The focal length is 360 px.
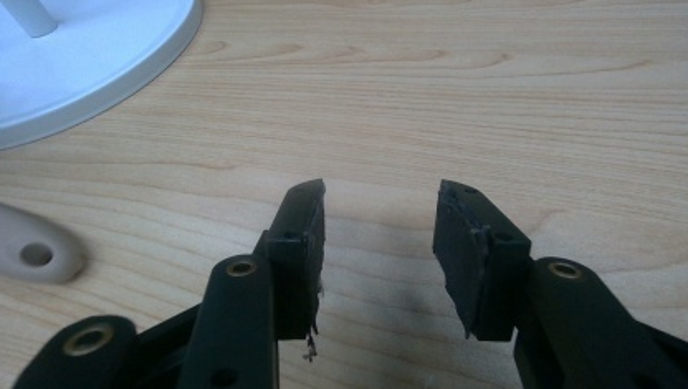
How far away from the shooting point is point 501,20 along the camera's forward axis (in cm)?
20.9

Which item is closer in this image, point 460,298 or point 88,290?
point 460,298

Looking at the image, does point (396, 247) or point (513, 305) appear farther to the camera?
point (396, 247)

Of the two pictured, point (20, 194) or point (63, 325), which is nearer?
point (63, 325)

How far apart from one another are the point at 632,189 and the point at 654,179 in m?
0.010

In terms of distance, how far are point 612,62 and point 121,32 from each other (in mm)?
286

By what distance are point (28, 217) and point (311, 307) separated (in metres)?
0.148

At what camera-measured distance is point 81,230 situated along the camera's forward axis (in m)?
0.156

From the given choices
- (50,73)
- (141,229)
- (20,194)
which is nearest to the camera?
(141,229)

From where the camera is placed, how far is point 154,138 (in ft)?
0.606

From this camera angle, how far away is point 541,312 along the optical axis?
2.46 inches

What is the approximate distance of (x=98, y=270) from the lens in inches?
5.65

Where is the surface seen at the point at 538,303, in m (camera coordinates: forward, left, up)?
(0.064, -0.035, -0.020)

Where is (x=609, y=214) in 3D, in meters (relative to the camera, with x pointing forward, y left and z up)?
(0.132, -0.099, -0.007)

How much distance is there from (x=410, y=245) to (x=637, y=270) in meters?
0.076

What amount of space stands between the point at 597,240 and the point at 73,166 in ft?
0.769

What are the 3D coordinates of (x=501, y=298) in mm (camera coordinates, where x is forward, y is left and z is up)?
(74, -33, -22)

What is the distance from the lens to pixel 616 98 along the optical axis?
0.540 feet

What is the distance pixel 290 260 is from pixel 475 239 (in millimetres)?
39

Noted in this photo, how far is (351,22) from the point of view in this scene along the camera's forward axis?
226mm

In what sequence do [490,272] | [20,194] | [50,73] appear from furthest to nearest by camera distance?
1. [50,73]
2. [20,194]
3. [490,272]

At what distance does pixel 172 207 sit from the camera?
157mm

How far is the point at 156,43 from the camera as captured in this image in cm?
21.5
